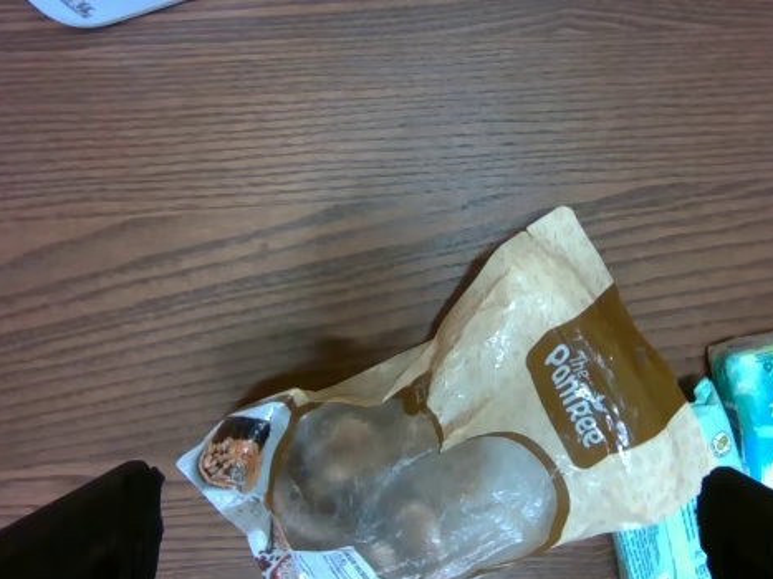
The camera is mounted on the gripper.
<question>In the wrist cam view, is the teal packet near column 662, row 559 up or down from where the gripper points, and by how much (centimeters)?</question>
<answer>16.3 centimetres down.</answer>
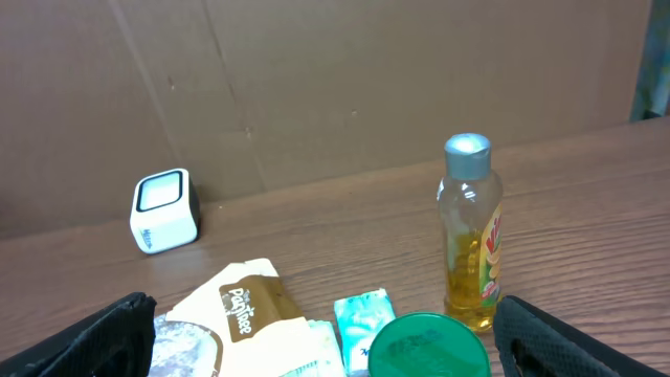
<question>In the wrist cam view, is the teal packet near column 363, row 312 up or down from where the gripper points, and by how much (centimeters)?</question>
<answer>15.0 centimetres down.</answer>
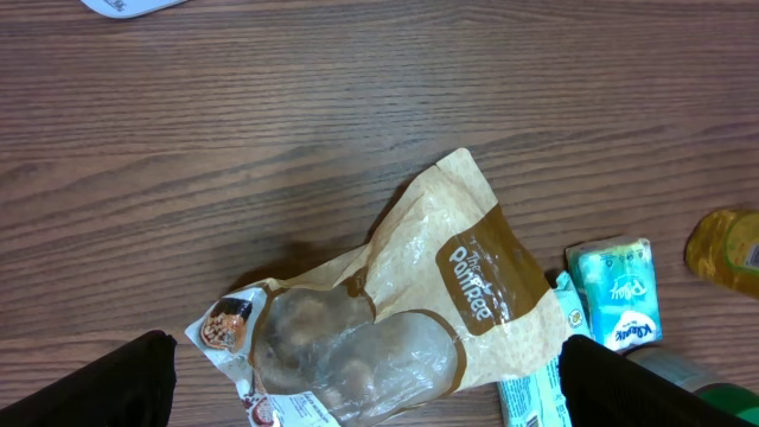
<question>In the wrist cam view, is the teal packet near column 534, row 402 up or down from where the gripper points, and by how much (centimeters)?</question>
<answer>16.4 centimetres down.</answer>
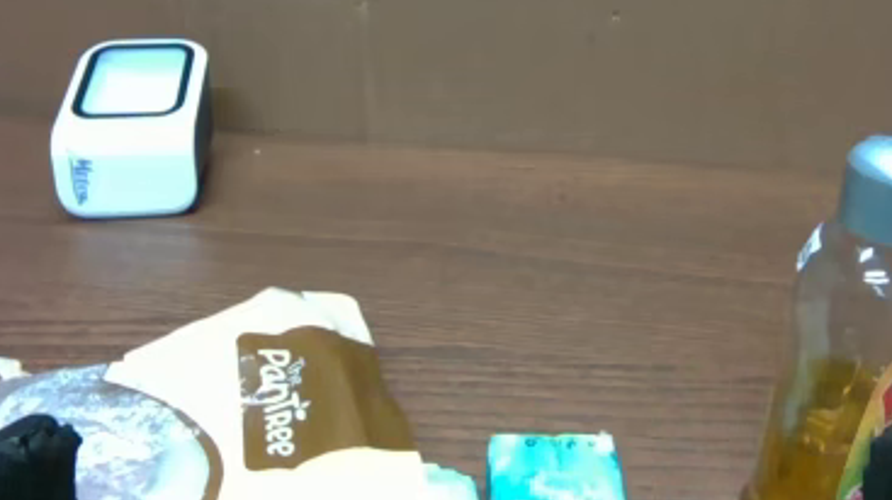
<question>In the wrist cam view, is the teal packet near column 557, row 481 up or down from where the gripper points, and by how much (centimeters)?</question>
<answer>15.5 centimetres down.</answer>
